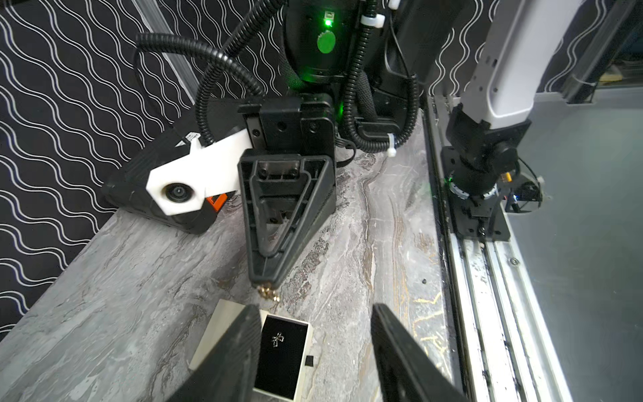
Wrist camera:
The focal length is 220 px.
Which is nearer to us in this shot, the gold earring seen at column 268, row 292 or the spot at column 223, row 255?
Closer: the gold earring seen at column 268, row 292

Along the viewing direction, how far away is the spot at column 518, row 257? No need to be exact.
I'd estimate 13 inches.

Is the separation between the spot at column 236, row 292 and the camera under 6.3 inches?
no

i need the depth for the spot at column 176, row 225
No need to be exact.
Depth: 17 inches.

Is the spot at column 528, row 124 nearer to the camera than the spot at column 233, row 259, or the other way round?
The spot at column 528, row 124 is closer to the camera.

